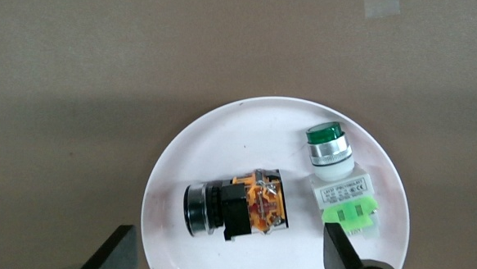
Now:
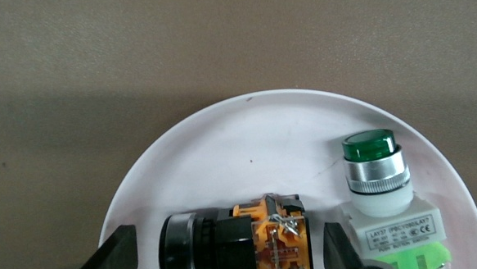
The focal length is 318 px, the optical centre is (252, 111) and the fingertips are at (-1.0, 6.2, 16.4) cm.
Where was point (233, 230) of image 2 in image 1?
[233, 193]
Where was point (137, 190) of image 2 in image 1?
[165, 170]
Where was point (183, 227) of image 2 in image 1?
[199, 192]
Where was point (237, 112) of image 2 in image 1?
[233, 113]
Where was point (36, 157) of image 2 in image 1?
[93, 148]
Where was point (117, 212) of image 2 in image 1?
[152, 185]
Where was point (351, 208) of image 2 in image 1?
[314, 177]
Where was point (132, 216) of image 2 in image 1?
[162, 187]
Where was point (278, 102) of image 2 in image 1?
[262, 105]
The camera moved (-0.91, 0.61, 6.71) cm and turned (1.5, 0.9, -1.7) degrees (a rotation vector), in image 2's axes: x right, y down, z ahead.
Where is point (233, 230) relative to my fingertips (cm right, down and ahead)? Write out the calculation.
In image 1: (233, 193)
Lens distortion: small
Without the rotation = (233, 193) rotated by (-1.5, -0.9, 1.7) degrees = (225, 201)
Parallax in y = 201 − 230 = -29 px
Pixels from centre = 201 − 111 = 90 px
Depth = (focal length × move down − pixels from centre × move ahead) ÷ parallax = (318 × 0.61 − 90 × 6.71) ÷ (-29) = (193.98 − 603.9) ÷ (-29) = -409.92 ÷ (-29) = 14.1 cm
Right of the camera = (x − centre x) × depth ÷ focal length = (233 − 252) × 14.1 ÷ 318 = -0.8 cm
Down from the camera = (y − centre y) × depth ÷ focal length = (230 − 111) × 14.1 ÷ 318 = 5.3 cm
Offset = (right, down, depth) − fingertips = (-0.8, 5.3, 14.1) − (-1.0, 6.2, 16.4) = (0.2, -0.9, -2.3) cm
Between the fingers? maybe
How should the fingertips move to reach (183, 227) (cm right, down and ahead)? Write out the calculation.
In image 1: (199, 192)
Lens distortion: small
Without the rotation = (199, 192) rotated by (-1.5, -0.9, 1.7) degrees = (191, 199)
Parallax in y = 199 − 227 = -28 px
Pixels from centre = 199 − 111 = 88 px
Depth = (focal length × move down − pixels from centre × move ahead) ÷ parallax = (318 × 0.61 − 88 × 6.71) ÷ (-28) = (193.98 − 590.48) ÷ (-28) = -396.5 ÷ (-28) = 14.2 cm
Right of the camera = (x − centre x) × depth ÷ focal length = (183 − 252) × 14.2 ÷ 318 = -3.1 cm
Down from the camera = (y − centre y) × depth ÷ focal length = (227 − 111) × 14.2 ÷ 318 = 5.2 cm
Offset = (right, down, depth) − fingertips = (-3.1, 5.2, 14.2) − (-1.0, 6.2, 16.4) = (-2.1, -1.0, -2.2) cm
Between the fingers? maybe
